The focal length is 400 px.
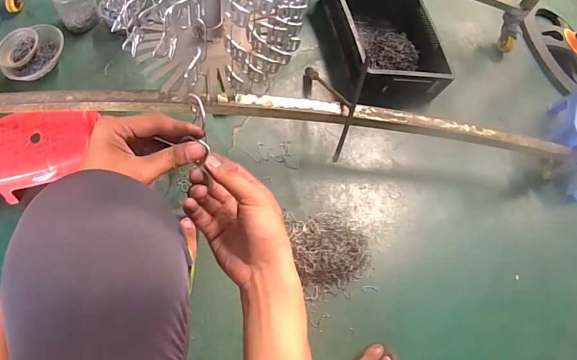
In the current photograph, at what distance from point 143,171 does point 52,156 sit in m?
0.435

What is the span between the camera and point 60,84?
0.781m

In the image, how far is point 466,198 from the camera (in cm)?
91.0

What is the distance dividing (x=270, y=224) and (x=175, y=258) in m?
0.163

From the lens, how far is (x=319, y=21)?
97.9 centimetres

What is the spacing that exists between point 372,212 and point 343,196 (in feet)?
0.240

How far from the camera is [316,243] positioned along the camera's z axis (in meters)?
0.742

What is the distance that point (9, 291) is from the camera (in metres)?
0.174

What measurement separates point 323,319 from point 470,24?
99.5cm

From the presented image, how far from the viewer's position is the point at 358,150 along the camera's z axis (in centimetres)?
86.8

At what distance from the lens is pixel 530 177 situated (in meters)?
0.974

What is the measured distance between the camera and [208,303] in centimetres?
67.8

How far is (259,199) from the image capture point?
36.9 cm

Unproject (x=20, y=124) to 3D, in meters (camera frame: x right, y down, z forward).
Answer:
(-0.517, -0.122, 0.641)

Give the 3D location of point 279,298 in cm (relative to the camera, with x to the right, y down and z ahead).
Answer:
(-0.6, 10.9, 35.7)

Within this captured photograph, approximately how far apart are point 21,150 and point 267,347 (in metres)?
0.601

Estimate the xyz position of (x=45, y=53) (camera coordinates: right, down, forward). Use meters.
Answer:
(-0.547, -0.312, 0.764)
